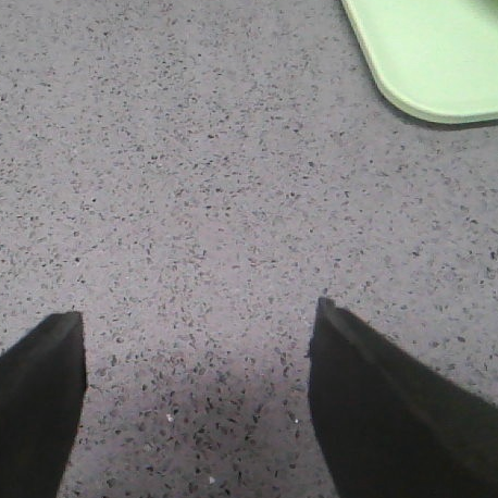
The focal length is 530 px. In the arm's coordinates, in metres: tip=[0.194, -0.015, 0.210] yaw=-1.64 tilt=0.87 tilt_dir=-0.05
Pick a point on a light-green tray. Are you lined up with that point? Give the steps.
Light-green tray: at (451, 54)
Spot straight below the gripper: (186, 440)
Gap right in the image ≈ 0.143 m
Gap up in the image ≈ 0.204 m
Image right, in the arm's axes = (cos(yaw), sin(yaw)) = (cos(-1.64), sin(-1.64)) = (-0.069, -0.998)
Image up, in the arm's axes = (-sin(yaw), cos(yaw)) = (0.998, -0.069)
Move = gap right × image right + gap up × image up = 0.143 × (-0.069, -0.998) + 0.204 × (0.998, -0.069) = (0.194, -0.157) m
Target = tip + move = (0.194, -0.015) + (0.194, -0.157) = (0.388, -0.172) m
Distance to move = √(0.194² + (-0.157)²) = 0.250 m
Lined up (within 0.02 m)? 0.250 ≥ 0.02, so no
